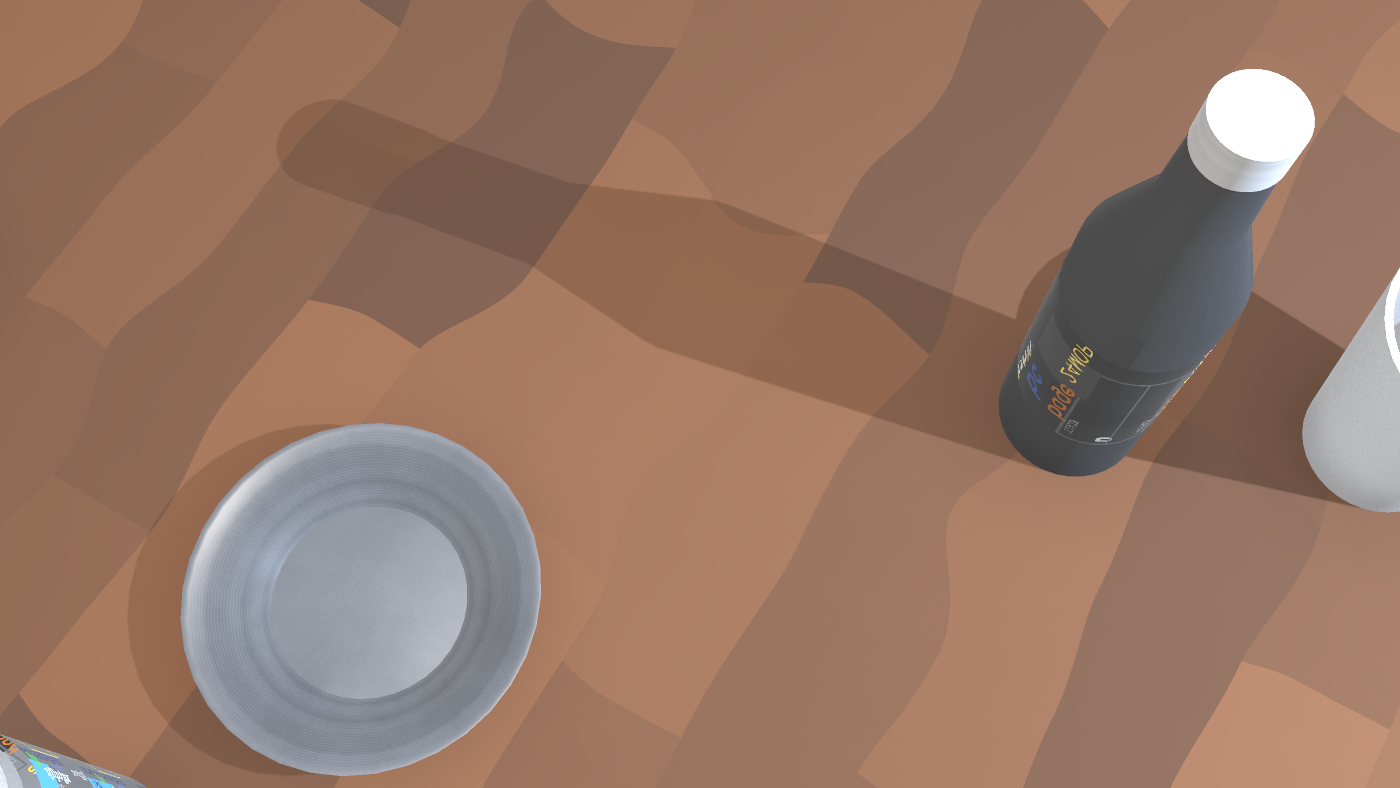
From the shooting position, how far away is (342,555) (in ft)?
1.962

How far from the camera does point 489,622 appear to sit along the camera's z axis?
1.907ft

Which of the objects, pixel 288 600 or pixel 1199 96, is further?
pixel 1199 96

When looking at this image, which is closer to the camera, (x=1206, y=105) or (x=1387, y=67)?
(x=1206, y=105)

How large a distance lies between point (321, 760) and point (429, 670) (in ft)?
0.174

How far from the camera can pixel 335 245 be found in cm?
65.4

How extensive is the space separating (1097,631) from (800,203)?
22.5 centimetres

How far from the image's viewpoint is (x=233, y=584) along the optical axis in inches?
23.07

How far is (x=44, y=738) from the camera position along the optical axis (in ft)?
1.889

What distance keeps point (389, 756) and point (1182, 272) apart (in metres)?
0.334

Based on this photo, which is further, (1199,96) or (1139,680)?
(1199,96)

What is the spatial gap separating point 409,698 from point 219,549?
0.320ft

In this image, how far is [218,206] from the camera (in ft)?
2.170

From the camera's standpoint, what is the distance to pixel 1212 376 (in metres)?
0.629

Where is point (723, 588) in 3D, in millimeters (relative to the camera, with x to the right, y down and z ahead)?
(10, 79, 596)

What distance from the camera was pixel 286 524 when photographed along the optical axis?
598 mm

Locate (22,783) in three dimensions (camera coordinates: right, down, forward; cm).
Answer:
(-20.6, 11.8, 44.7)
